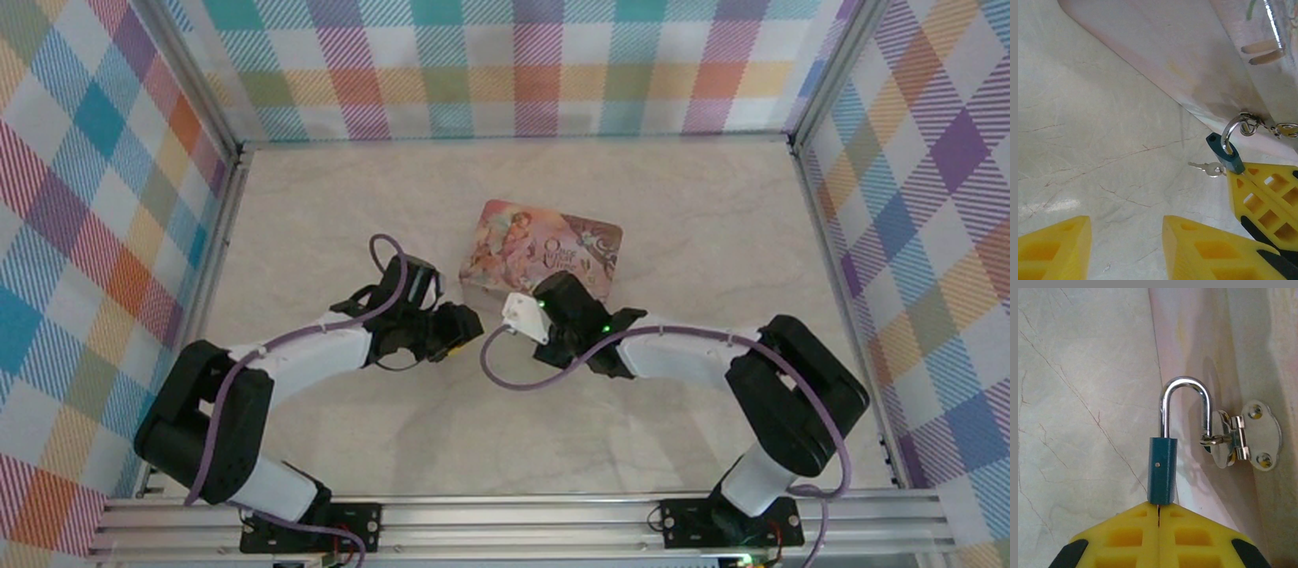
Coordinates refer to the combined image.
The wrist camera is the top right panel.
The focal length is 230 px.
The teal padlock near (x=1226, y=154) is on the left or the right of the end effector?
right

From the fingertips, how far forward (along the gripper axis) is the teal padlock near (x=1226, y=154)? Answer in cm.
approx. 5.8cm

